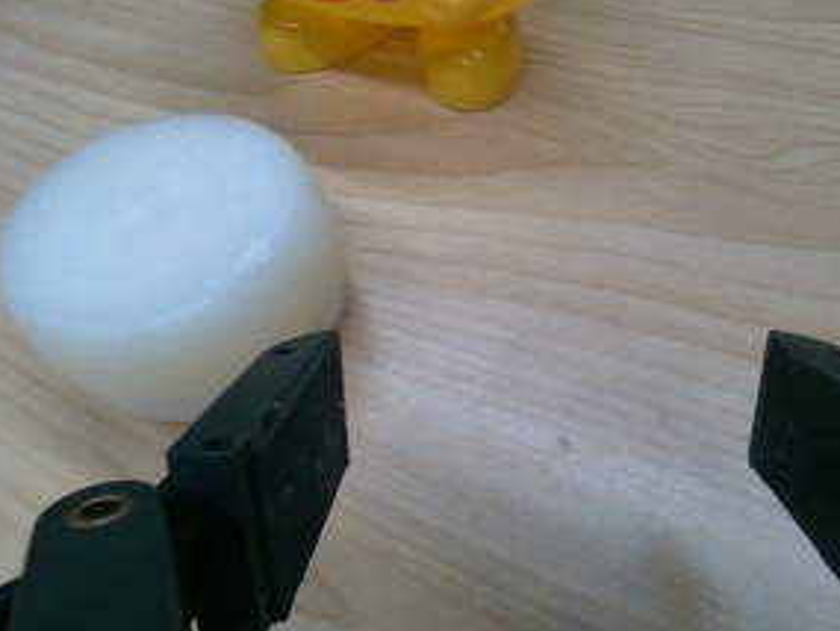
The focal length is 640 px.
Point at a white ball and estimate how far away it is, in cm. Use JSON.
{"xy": [169, 255], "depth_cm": 11.8}
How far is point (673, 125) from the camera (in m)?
0.186
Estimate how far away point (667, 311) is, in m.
0.151
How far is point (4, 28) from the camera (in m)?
0.229
